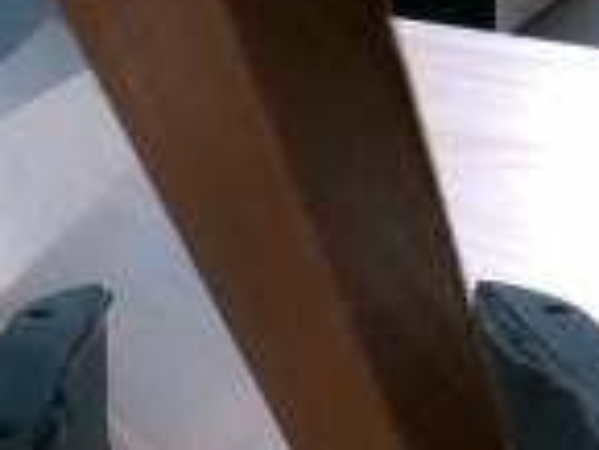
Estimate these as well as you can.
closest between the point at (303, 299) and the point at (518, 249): the point at (303, 299)
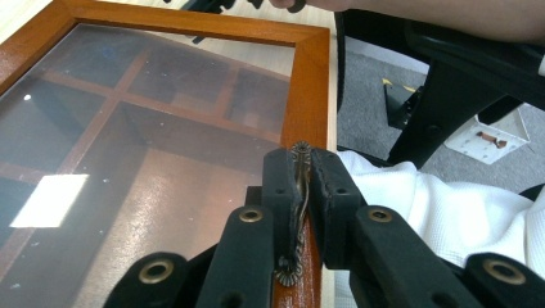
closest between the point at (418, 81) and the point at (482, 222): the point at (482, 222)
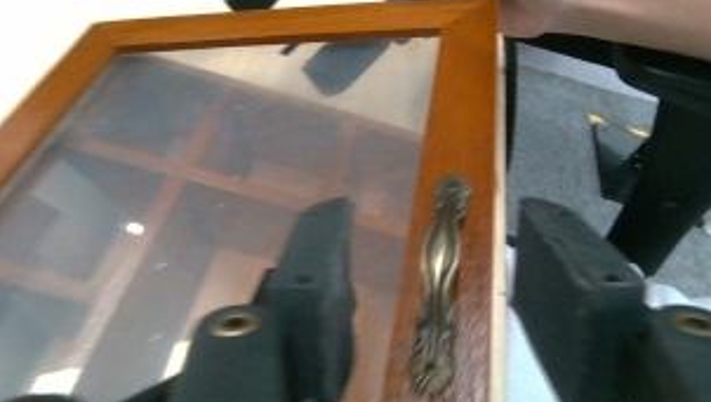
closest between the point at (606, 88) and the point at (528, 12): the point at (528, 12)
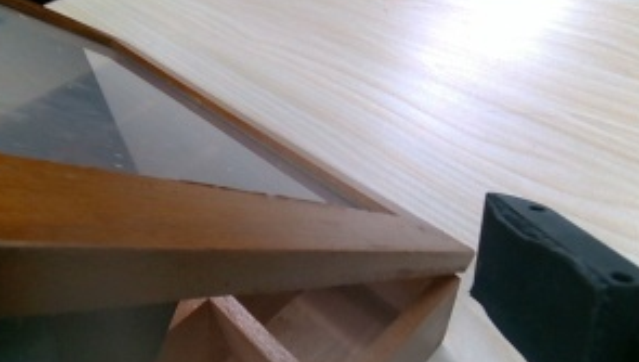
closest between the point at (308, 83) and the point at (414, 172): the point at (414, 172)
